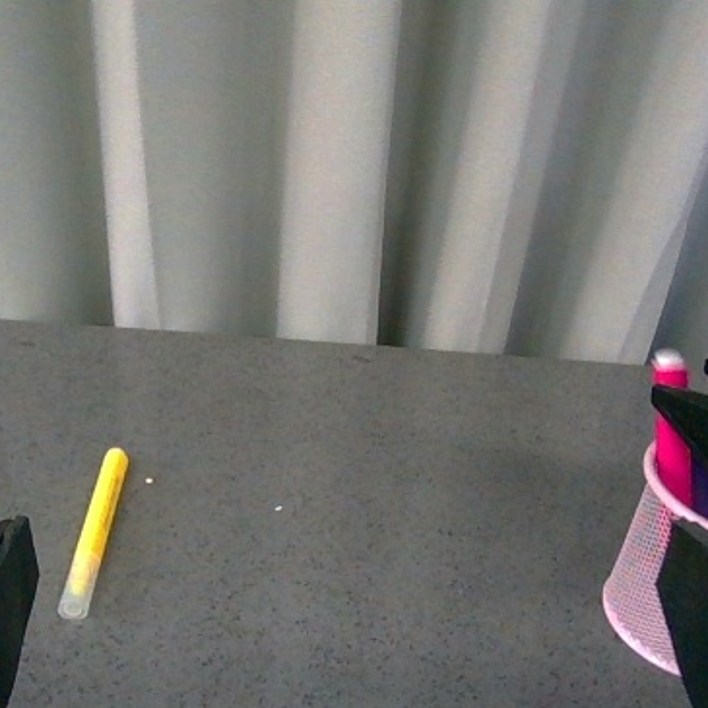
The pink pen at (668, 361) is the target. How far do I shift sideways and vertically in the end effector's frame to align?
right: 7.0 in, then down: 4.0 in
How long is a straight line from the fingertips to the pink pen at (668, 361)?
~12.5 in
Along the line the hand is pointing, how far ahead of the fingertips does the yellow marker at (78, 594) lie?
~8.7 in
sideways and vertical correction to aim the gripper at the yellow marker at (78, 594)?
left: 4.3 in, then down: 9.0 in
